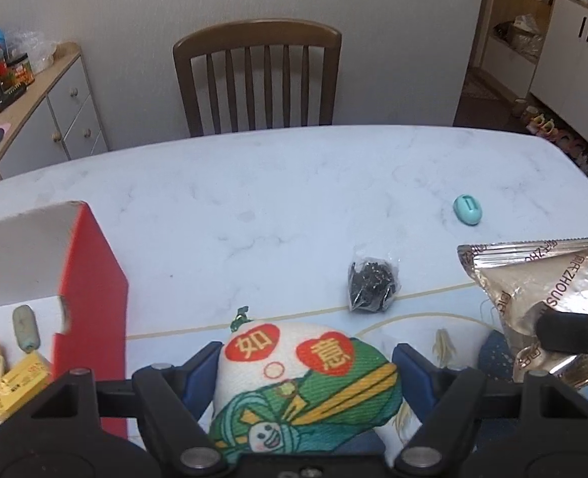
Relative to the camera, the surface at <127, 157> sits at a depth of 49.2 centimeters.
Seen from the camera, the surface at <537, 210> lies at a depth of 42.2 centimeters.
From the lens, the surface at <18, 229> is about 26.5 centimeters away.
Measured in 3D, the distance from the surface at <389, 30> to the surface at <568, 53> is 159.5 centimeters.
